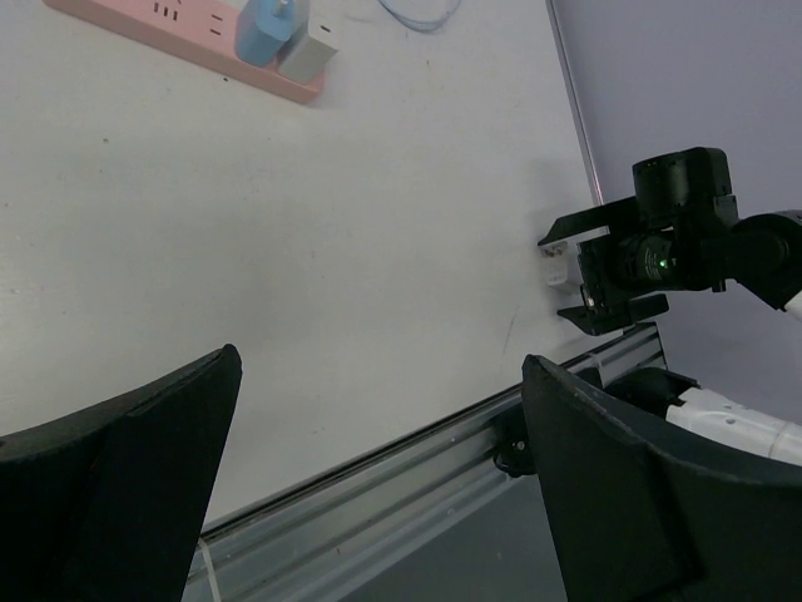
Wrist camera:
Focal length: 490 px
Which gripper side, right or left, should face the plug at (263, 29) for a sideways push, as the camera sees it? Answer in JSON.
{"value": "left"}
Would a small rightward step of the gripper, as seen by the wrist camera, shrink its side-to-side gap to the strip at (163, 24)? Answer in JSON.
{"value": "no"}
